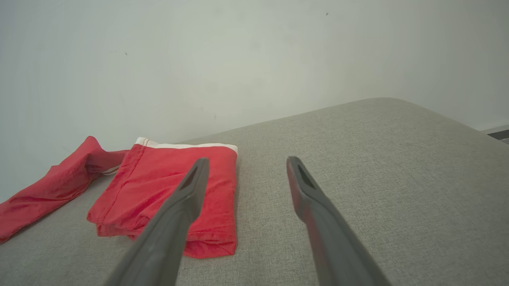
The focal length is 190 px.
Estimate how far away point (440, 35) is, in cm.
52.4
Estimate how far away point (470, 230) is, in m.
0.16
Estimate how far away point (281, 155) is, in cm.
31.7
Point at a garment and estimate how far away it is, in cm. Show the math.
Position in the image: (90, 162)
Endpoints: (47, 172), (66, 202)
Apparent size = √((66 - 47)² + (202 - 172)²) = 36 px
Actual size ≈ 6.2 cm
Distance = focal length · actual size / apparent size = 190 · 6.2 / 36 = 32.7 cm
